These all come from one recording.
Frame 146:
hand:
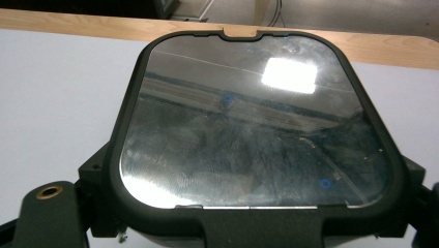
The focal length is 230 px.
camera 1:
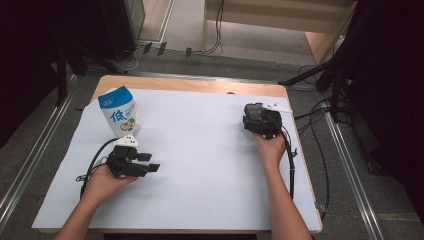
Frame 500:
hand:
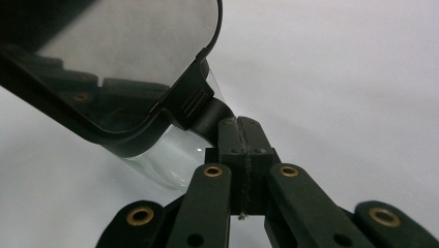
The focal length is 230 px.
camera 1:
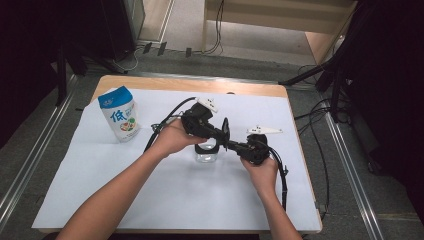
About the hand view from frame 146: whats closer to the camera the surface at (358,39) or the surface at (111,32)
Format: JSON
{"answer": "surface at (358,39)"}
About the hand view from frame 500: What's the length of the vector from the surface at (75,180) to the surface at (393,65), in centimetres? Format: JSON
{"answer_cm": 28.4}
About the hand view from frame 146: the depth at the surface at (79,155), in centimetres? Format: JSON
{"answer_cm": 18.7}
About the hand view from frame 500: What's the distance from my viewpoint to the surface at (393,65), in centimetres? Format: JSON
{"answer_cm": 16.9}
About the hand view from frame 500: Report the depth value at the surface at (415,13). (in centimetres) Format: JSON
{"answer_cm": 19.1}
